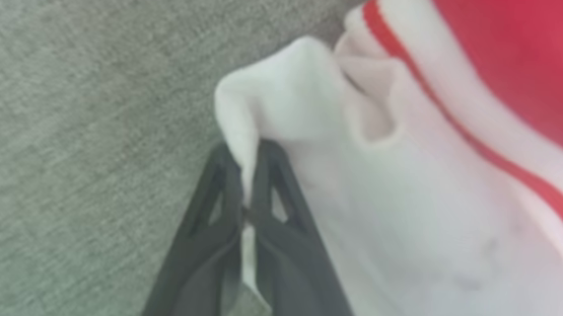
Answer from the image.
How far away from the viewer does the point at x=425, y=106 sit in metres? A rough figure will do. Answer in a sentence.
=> That's 0.08 metres.
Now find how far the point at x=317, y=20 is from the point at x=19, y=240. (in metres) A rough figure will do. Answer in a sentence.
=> It's about 0.07 metres.
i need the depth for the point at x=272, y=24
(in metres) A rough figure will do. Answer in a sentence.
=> That's 0.09 metres.
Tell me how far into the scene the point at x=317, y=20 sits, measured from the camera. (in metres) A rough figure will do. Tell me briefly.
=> Close to 0.09 metres.
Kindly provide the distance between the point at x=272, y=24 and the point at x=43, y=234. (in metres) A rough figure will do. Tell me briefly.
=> Somewhere around 0.06 metres.
